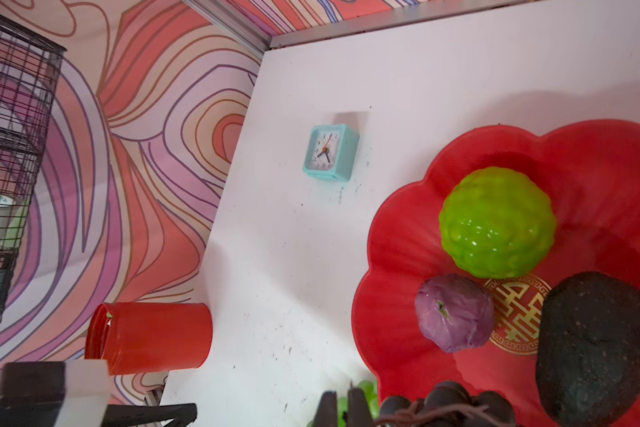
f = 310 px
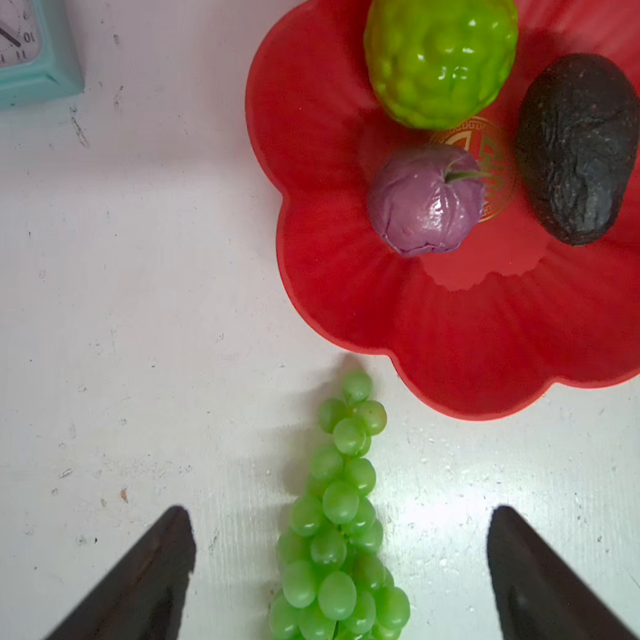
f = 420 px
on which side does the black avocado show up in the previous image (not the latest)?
right
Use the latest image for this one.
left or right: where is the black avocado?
right
